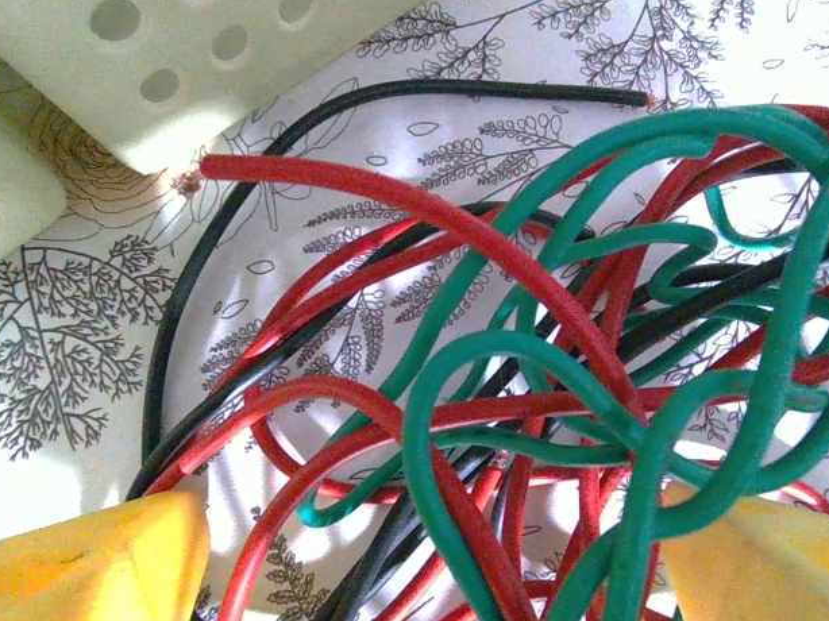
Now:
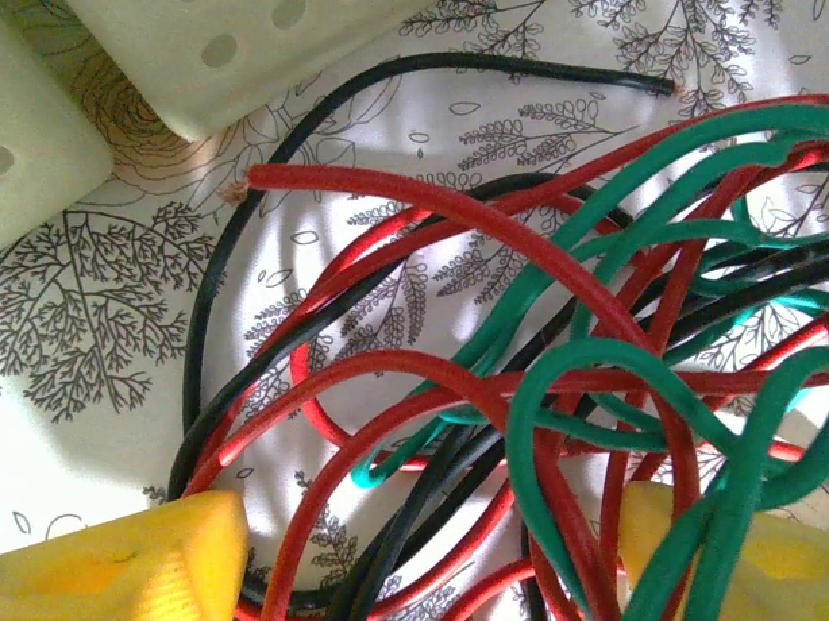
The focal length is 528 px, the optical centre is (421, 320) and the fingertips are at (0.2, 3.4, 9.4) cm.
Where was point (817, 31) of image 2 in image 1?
[791, 33]
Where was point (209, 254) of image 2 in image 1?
[167, 287]
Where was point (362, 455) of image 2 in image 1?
[313, 484]
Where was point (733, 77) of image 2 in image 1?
[703, 85]
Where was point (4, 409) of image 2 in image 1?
out of view
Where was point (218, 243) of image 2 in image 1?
[178, 276]
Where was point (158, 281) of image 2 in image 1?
[115, 316]
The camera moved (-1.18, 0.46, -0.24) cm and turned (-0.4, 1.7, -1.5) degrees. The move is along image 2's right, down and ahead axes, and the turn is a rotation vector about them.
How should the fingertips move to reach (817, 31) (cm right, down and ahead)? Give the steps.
Same point in image 1: (791, 33)
Lens distortion: small
With the camera's turn undone = (791, 33) rotated by (0.4, -1.7, 1.5) degrees = (777, 44)
Shift in x = 777 - 817 = -40 px
Pixels from centre = 777 - 421 = 356 px
Depth = (focal length × move right - pixels from centre × move ahead) / shift = (528 × (-1.18) - 356 × (-0.24)) / (-40) = (-623.04 - (-85.44)) / (-40) = -537.6 / (-40) = 13.4 cm
Right of the camera ≈ 10.2 cm
Down from the camera ≈ -7.4 cm
From the fingertips = (right, down, depth) - fingertips = (10.2, -7.4, 13.4) - (0.2, 3.4, 9.4) = (10.0, -10.8, 4.0) cm
Between the fingers? no
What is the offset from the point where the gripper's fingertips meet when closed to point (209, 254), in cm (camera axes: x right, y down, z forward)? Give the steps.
Same point in image 1: (167, 287)
Lens distortion: small
With the camera's turn undone = (167, 287) rotated by (0.4, -1.7, 1.5) degrees = (148, 276)
Shift in x = 148 - 209 = -61 px
Pixels from centre = 148 - 421 = -273 px
Depth = (focal length × move right - pixels from centre × move ahead) / shift = (528 × (-1.18) - (-273) × (-0.24)) / (-61) = (-623.04 - 65.52) / (-61) = -688.56 / (-61) = 11.3 cm
Right of the camera = (x - centre x) × depth / focal length = (209 - 421) × 11.3 / 528 = -4.5 cm
Down from the camera = (y - centre y) × depth / focal length = (254 - 320) × 11.3 / 528 = -1.4 cm
From the fingertips = (right, down, depth) - fingertips = (-4.5, -1.4, 11.3) - (0.2, 3.4, 9.4) = (-4.7, -4.8, 1.9) cm
Between the fingers? no
